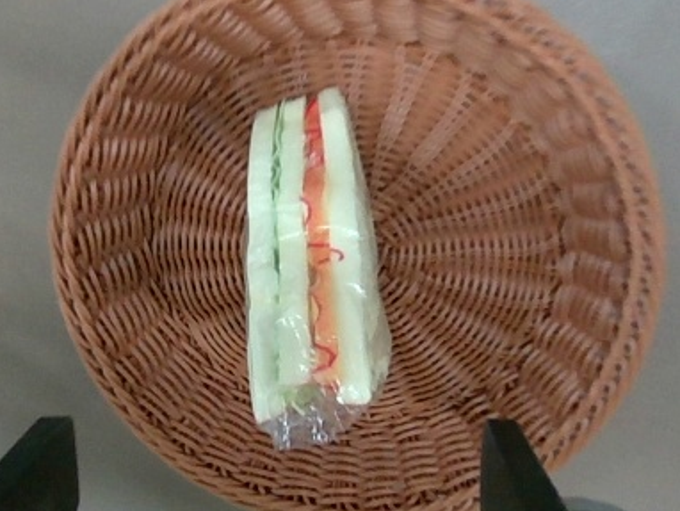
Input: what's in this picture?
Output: a plastic-wrapped sandwich lies in a round brown woven basket on a pale grey surface, with dark gripper tips at the bottom edge.
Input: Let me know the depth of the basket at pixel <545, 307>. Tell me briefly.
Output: I'd say 36.7cm.
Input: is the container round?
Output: yes, it's round.
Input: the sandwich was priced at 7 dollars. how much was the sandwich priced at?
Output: 7 dollars
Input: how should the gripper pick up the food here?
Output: grip it gently across its narrow sides so the soft bread doesn't get squashed.
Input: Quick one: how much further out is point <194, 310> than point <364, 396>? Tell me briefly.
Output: by 12.3cm
